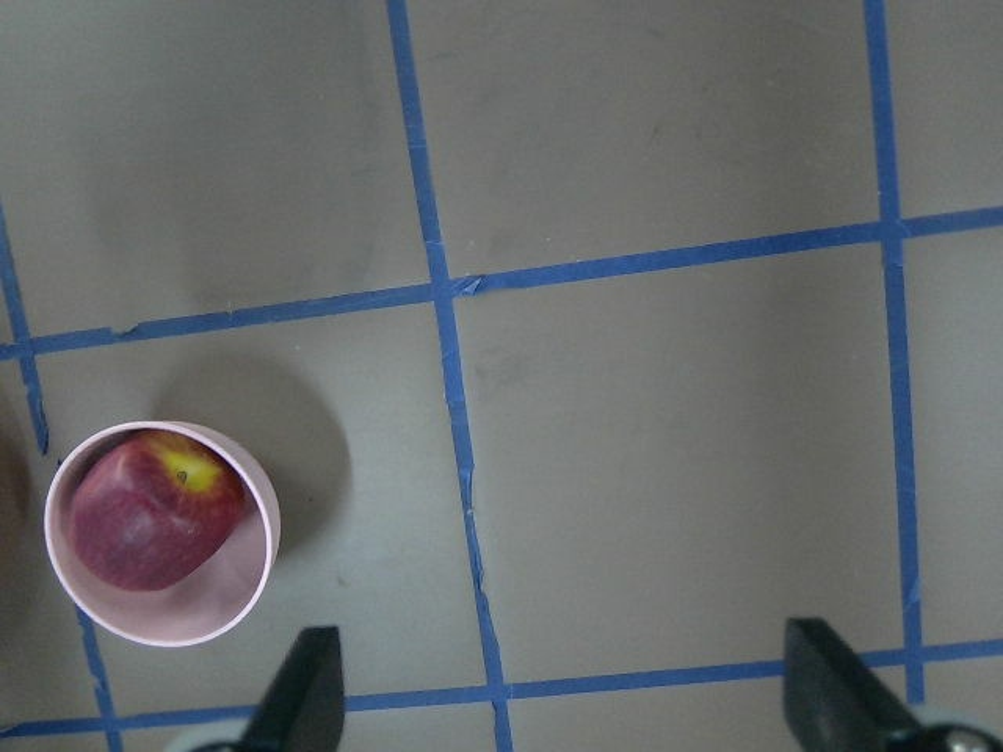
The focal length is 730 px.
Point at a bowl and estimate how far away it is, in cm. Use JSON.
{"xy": [207, 603], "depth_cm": 40.1}
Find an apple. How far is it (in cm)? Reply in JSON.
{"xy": [159, 505], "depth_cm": 35.2}
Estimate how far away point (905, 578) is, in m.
0.400
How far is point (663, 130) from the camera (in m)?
0.371
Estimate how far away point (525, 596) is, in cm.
41.6
